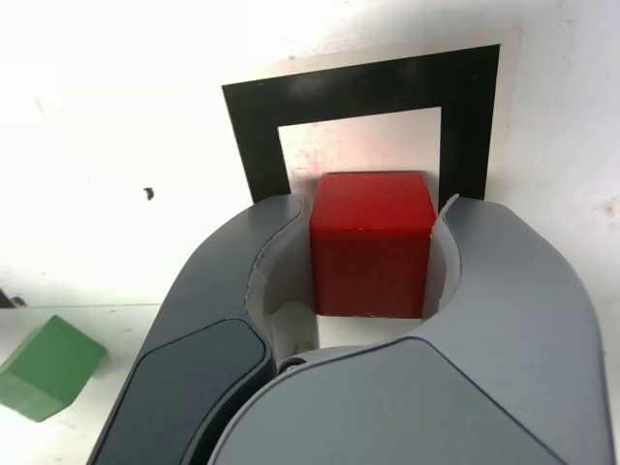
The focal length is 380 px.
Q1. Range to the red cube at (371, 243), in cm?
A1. roughly 11.6 centimeters

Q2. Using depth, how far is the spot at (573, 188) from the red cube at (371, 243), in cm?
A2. roughly 9.4 centimeters

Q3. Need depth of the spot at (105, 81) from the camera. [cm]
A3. roughly 14.6 centimeters

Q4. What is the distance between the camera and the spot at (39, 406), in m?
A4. roughly 0.216 meters

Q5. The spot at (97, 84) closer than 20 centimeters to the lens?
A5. yes

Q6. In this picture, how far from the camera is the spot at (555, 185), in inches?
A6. roughly 5.8 inches

